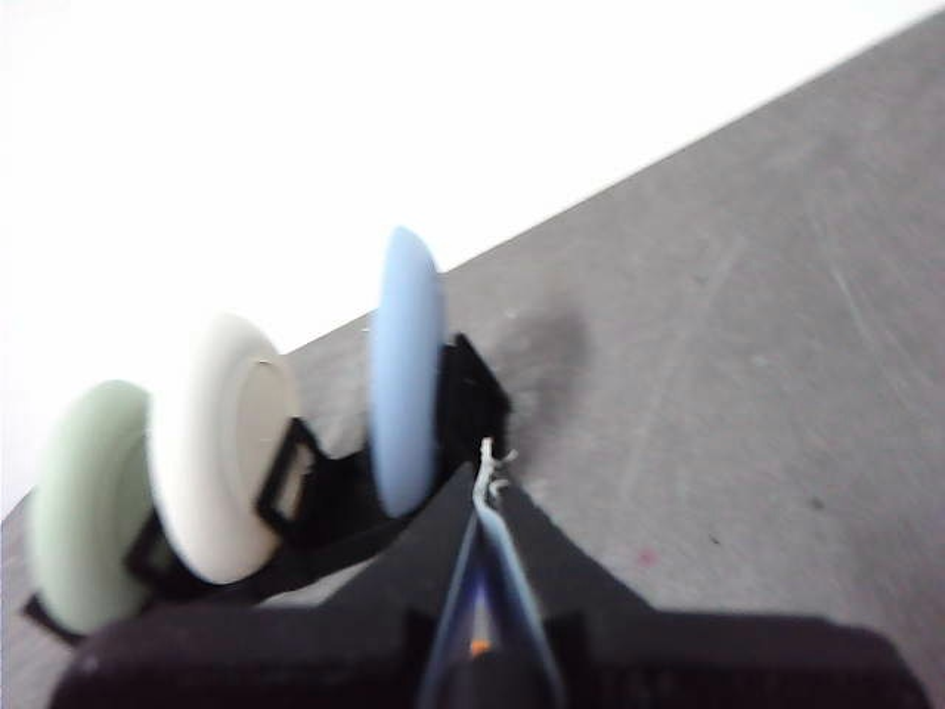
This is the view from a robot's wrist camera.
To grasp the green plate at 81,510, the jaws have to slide left.
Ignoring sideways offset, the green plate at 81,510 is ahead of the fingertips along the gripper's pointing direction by 27.4 centimetres.
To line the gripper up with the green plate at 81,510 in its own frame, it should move 27.5 centimetres left and 19.5 centimetres down.
